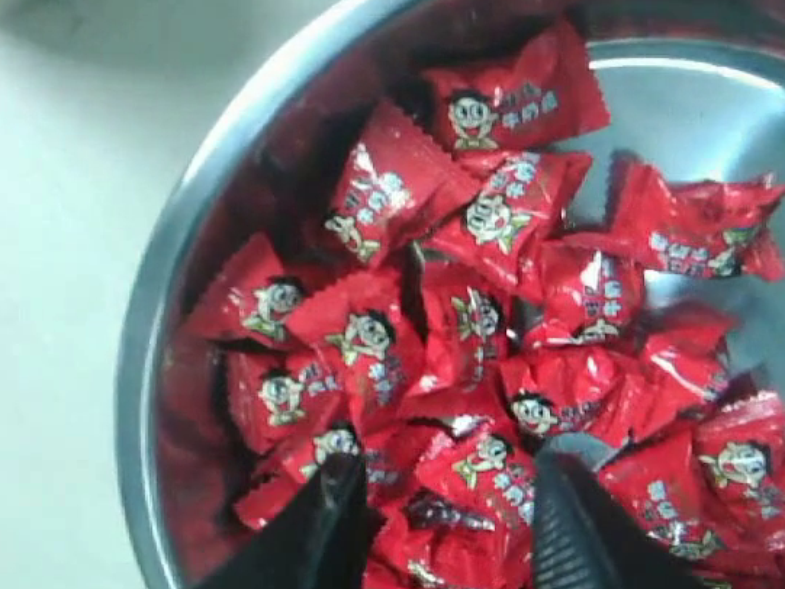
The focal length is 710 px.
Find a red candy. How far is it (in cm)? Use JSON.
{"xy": [536, 97], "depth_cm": 15.8}
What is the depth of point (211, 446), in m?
0.179
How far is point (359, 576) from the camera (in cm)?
11.0
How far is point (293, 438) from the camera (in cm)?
17.4
